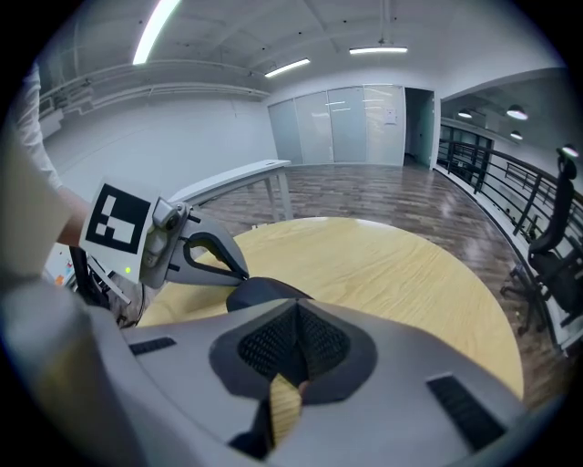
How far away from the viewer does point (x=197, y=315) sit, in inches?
It's roughly 6.6 inches from the lens.

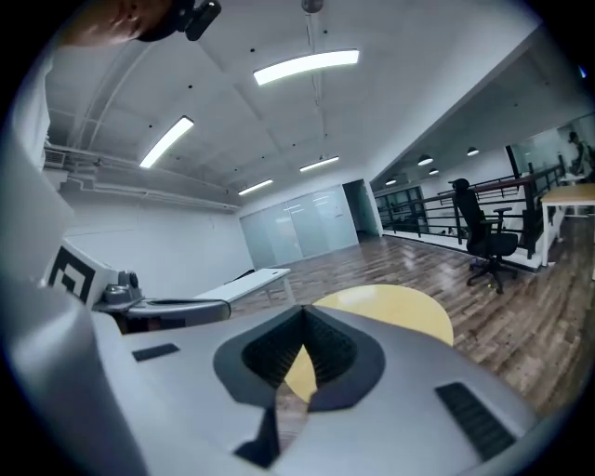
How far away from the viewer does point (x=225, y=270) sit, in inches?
It's roughly 169.1 inches from the lens.

